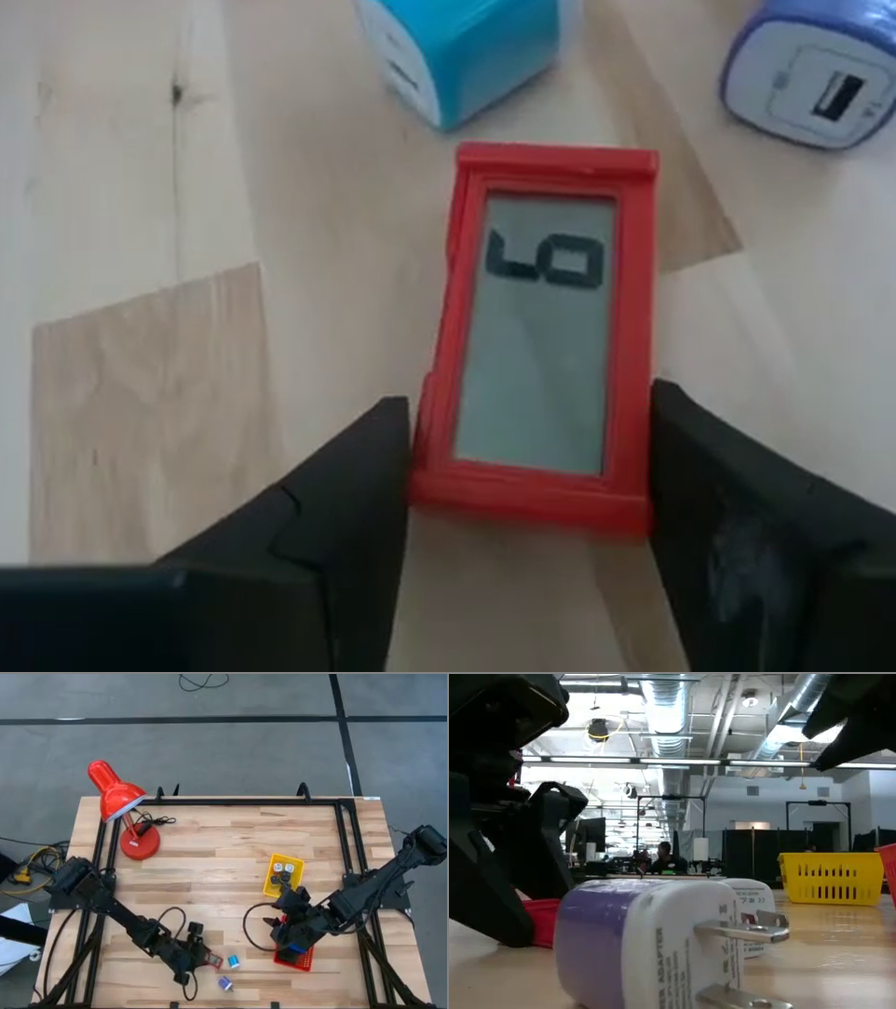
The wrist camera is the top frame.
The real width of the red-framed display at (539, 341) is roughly 3 cm.
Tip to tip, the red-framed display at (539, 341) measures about 6 cm.
